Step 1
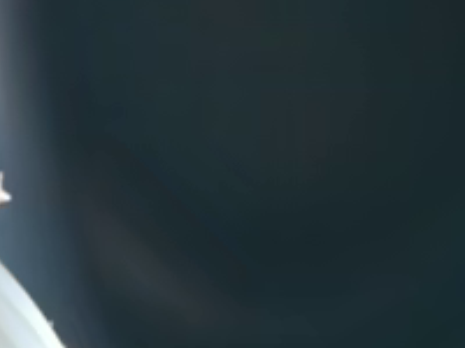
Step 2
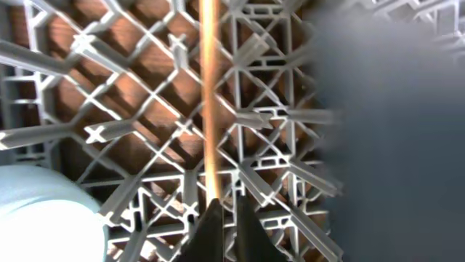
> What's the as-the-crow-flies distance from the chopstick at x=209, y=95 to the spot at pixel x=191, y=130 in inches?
1.5 inches
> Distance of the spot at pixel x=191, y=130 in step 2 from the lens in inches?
9.0 inches
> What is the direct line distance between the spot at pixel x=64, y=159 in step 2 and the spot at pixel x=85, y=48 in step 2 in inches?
5.1 inches
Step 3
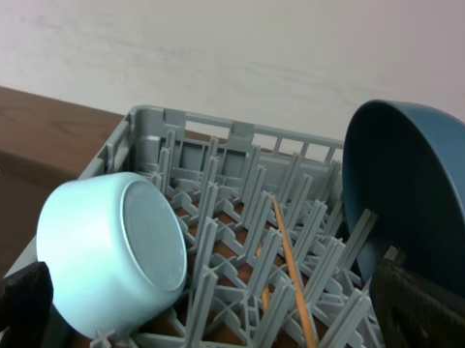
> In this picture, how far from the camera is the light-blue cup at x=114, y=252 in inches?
6.9 inches
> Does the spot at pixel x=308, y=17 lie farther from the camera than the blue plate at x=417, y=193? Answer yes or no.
yes
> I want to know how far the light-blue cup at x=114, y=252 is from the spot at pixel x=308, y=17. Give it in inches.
19.5 inches
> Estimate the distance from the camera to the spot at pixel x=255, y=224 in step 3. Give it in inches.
13.6 inches
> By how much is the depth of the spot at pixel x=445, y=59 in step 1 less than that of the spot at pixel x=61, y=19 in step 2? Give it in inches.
1.3 inches
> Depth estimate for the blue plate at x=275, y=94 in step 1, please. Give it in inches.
8.3 inches
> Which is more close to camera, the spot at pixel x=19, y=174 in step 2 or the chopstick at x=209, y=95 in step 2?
the spot at pixel x=19, y=174 in step 2
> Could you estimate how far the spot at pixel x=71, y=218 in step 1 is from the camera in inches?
9.8 inches
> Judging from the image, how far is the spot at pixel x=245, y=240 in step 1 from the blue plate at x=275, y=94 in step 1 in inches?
1.8 inches
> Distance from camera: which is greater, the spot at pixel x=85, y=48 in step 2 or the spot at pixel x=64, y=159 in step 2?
the spot at pixel x=64, y=159 in step 2
